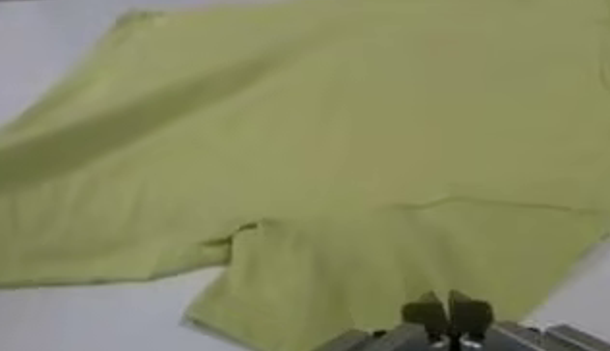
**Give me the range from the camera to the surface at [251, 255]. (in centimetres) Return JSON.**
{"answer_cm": 35.5}

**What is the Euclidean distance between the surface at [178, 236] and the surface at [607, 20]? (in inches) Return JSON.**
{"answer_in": 14.3}

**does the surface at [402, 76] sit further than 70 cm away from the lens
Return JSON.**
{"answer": false}

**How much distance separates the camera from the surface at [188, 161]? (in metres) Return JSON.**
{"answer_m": 0.467}

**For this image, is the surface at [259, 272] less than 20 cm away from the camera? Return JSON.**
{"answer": false}

